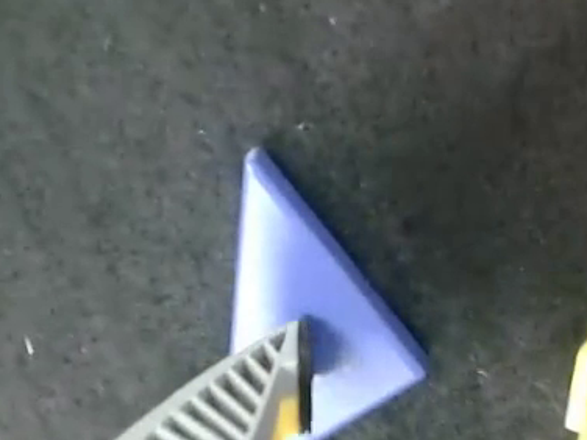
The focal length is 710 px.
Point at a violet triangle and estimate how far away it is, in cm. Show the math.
Pixel: (314, 286)
Edges: (239, 221), (359, 415)
Size in the image = √((359 − 239)² + (415 − 221)²) = 228 px
Actual size ≈ 4.0 cm
Distance from the camera = focal length × actual size ÷ size in the image = 710 × 4.0 ÷ 228 = 12.5 cm
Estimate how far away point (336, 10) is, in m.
0.109
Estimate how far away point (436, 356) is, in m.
0.125
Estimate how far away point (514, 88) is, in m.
0.109
